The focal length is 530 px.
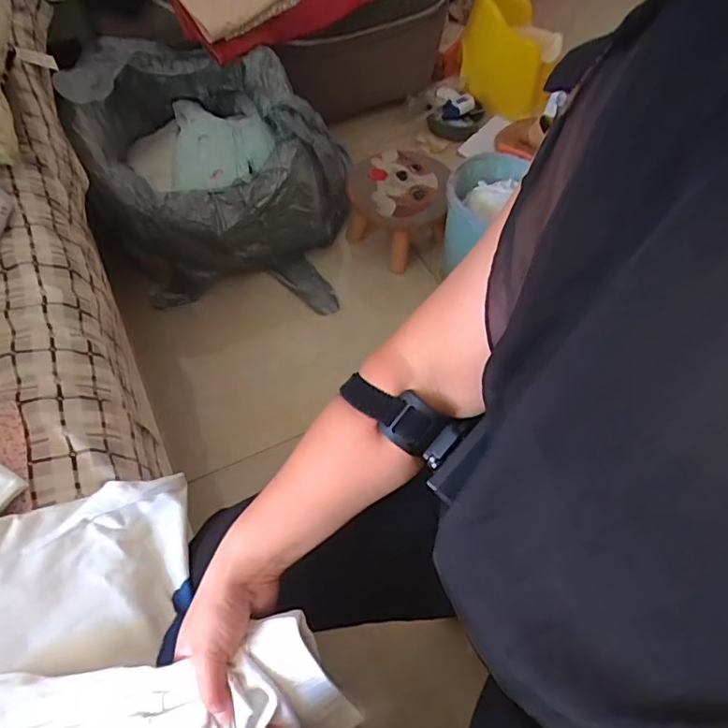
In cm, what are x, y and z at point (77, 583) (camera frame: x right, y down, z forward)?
(-26.1, 19.9, 48.5)

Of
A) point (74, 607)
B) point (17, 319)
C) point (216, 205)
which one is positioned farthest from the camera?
point (216, 205)

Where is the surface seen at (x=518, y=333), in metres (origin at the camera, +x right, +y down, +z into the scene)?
(0.082, -0.016, 0.282)

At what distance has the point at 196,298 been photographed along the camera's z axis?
136.7 centimetres

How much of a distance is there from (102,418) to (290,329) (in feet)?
2.567

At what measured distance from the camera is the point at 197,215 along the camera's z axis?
1175mm

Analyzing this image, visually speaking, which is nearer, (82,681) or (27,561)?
(82,681)

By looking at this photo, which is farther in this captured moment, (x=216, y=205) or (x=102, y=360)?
(x=216, y=205)

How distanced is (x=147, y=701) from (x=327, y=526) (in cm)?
17.8

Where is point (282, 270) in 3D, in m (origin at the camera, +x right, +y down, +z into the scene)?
(-0.223, -0.253, 1.451)

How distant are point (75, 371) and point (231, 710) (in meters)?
0.416

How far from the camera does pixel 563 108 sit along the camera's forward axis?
23.9 cm

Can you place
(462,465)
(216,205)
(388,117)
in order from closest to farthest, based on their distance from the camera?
1. (462,465)
2. (216,205)
3. (388,117)

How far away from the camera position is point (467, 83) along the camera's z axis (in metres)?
1.686

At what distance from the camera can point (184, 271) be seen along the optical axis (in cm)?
130.8

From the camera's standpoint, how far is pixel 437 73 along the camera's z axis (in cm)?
184.5

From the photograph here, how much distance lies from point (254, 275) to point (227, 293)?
8.5cm

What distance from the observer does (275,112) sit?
1204mm

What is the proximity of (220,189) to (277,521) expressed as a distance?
1013 millimetres

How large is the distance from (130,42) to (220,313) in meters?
0.635

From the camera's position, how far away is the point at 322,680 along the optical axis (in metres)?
0.399

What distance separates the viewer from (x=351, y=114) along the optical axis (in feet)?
5.675

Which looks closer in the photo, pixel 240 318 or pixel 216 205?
pixel 216 205
